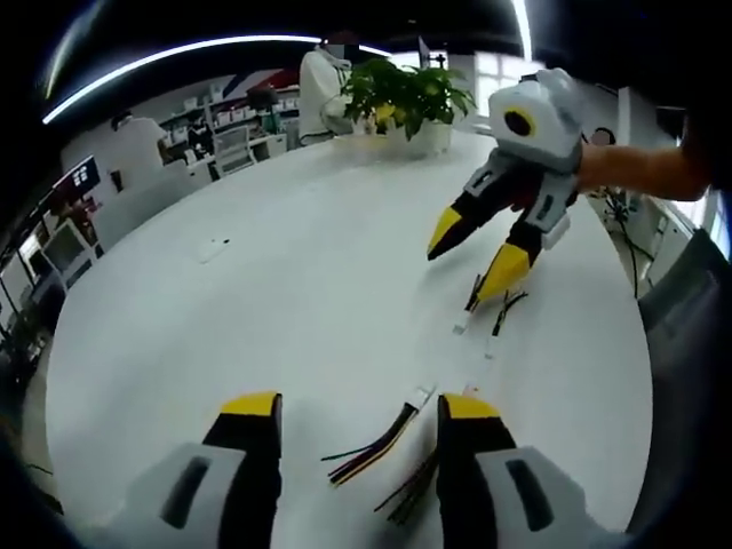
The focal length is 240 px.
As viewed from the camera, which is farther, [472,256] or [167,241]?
[167,241]

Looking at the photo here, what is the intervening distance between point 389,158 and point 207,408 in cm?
68.0

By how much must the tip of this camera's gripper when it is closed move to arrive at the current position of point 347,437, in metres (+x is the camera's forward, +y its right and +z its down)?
(0.002, -0.008, 0.044)

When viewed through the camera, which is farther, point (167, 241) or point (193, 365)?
point (167, 241)

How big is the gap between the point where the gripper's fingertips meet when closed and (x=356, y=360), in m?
0.045

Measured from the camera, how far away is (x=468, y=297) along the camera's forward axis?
0.207 m

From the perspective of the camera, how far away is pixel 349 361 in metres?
0.168

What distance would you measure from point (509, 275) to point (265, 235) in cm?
31.2

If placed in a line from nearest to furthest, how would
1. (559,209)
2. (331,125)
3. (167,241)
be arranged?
(559,209) → (167,241) → (331,125)

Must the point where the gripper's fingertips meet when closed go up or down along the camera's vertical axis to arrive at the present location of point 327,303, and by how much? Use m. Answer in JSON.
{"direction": "up", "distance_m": 0.032}

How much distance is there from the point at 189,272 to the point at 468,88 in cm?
575.2

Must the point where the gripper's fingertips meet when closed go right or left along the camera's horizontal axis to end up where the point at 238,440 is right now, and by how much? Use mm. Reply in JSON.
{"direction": "left", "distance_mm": 43}

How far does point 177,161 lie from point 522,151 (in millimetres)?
1014

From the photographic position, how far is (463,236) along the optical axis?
19.9cm

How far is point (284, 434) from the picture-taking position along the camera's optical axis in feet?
0.417

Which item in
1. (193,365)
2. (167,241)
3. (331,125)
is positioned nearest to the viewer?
(193,365)

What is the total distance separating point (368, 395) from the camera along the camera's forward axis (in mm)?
148

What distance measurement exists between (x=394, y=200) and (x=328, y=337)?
277 millimetres

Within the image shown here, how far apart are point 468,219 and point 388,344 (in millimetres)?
124

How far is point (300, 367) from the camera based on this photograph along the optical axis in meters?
0.166

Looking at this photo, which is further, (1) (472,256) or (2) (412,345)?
(1) (472,256)

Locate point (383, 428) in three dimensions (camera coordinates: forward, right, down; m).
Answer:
(0.129, 0.012, 0.089)

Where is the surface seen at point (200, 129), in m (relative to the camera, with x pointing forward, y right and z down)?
(3.424, -3.482, -3.264)

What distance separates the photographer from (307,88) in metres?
1.078

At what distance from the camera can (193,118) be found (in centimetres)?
327.4

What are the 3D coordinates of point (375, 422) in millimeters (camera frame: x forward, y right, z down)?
(133, 7, 87)

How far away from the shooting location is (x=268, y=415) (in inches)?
3.29
